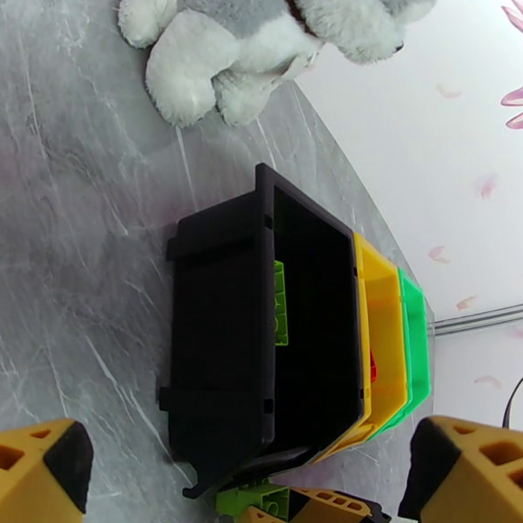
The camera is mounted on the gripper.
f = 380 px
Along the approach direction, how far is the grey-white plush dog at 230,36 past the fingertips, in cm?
Something like 19.1 cm.
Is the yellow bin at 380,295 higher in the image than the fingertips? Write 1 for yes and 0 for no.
1.
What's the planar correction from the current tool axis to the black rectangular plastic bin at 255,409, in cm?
Go 0.1 cm to the left and 5.0 cm down.
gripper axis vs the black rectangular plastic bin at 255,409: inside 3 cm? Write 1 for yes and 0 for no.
0
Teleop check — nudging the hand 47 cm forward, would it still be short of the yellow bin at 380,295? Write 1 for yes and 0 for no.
0
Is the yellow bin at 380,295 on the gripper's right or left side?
Right, that's it.
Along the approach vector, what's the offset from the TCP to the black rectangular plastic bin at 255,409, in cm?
About 5.3 cm, forward only.
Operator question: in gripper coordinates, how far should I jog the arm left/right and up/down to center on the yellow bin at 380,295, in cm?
To center the yellow bin at 380,295 on the tool axis, the gripper moves 13.0 cm to the right and 12.2 cm down.
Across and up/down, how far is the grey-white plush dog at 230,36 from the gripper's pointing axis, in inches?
The in-plane displacement from the gripper axis to the grey-white plush dog at 230,36 amounts to 0.6 in to the left and 4.4 in up.
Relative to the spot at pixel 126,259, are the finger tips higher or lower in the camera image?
In the camera image, the finger tips appear lower than the spot at pixel 126,259.
